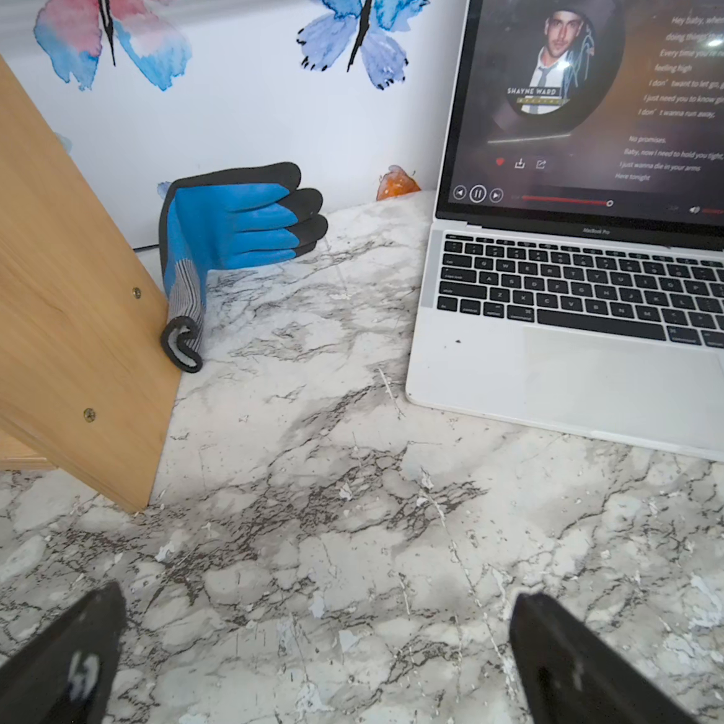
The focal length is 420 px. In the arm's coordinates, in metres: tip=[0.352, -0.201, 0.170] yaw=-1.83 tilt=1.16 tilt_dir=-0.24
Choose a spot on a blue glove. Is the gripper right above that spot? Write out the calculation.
Blue glove: pixel (235, 220)
Going straight down, the gripper lands at: (327, 686)
Gap right in the image ~ -0.072 m
Gap up in the image ~ 0.316 m
Image right, in the arm's axes = (cos(yaw), sin(yaw)) = (cos(-1.83), sin(-1.83)) = (-0.256, -0.967)
Image up, in the arm's axes = (-sin(yaw), cos(yaw)) = (0.967, -0.256)
Move = gap right * image right + gap up * image up = -0.072 * (-0.256, -0.967) + 0.316 * (0.967, -0.256) = (0.324, -0.011) m
Target = tip + move = (0.352, -0.201) + (0.324, -0.011) = (0.676, -0.212) m
Length of the move = sqrt(0.324**2 + (-0.011)**2) = 0.324 m
Lined up (within 0.02 m)? 0.324 >= 0.02, so no
